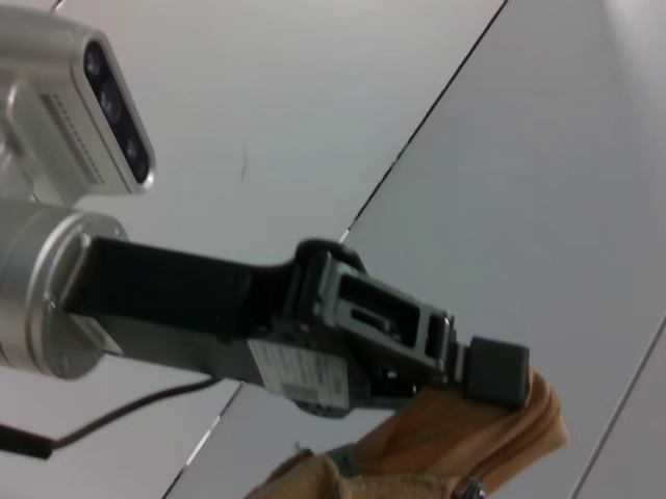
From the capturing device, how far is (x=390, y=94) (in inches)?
32.15

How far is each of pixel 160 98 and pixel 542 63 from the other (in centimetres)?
46.2

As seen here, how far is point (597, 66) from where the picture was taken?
732mm

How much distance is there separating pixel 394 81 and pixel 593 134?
0.260 metres

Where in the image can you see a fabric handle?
(489, 432)

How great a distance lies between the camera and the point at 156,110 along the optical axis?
653 millimetres

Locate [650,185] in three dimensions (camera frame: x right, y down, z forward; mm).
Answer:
(296, -62, 606)

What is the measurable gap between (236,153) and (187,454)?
0.364m

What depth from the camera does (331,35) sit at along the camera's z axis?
75.1cm

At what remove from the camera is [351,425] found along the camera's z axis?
0.658m

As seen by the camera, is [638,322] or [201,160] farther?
[201,160]

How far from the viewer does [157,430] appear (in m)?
0.730

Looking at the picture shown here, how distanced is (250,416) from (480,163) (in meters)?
0.406

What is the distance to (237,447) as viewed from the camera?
730 millimetres

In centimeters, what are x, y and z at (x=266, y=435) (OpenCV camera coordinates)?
(-8.3, 20.9, 71.7)

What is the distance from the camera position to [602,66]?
0.727 meters

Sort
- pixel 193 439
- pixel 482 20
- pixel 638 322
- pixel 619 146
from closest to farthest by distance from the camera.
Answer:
pixel 638 322 < pixel 619 146 < pixel 193 439 < pixel 482 20

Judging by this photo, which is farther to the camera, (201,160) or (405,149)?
(405,149)
